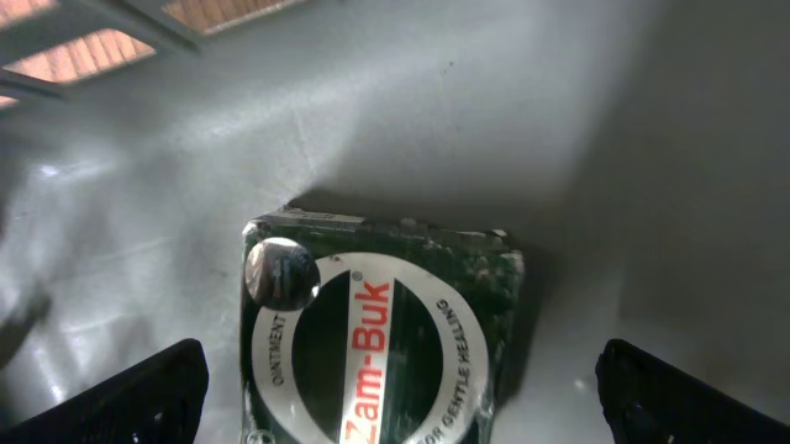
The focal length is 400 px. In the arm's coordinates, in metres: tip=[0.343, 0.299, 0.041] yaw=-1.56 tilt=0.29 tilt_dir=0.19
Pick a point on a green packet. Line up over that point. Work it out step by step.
Green packet: at (372, 368)
Going straight down, the gripper lands at: (393, 364)
Error right in the picture ~ -0.004 m
Error up in the picture ~ 0.002 m
Picture right, in the arm's axes = (cos(yaw), sin(yaw)) = (cos(-1.56), sin(-1.56)) = (0.011, -1.000)
Picture up, in the arm's axes = (-sin(yaw), cos(yaw)) = (1.000, 0.011)
Move = error right * picture right + error up * picture up = -0.004 * (0.011, -1.000) + 0.002 * (1.000, 0.011) = (0.002, 0.004) m
Goal = tip + move = (0.343, 0.299) + (0.002, 0.004) = (0.345, 0.303) m
Length of the move = sqrt(0.002**2 + 0.004**2) = 0.004 m
Lined up already (within 0.02 m)? 0.004 < 0.02, so yes
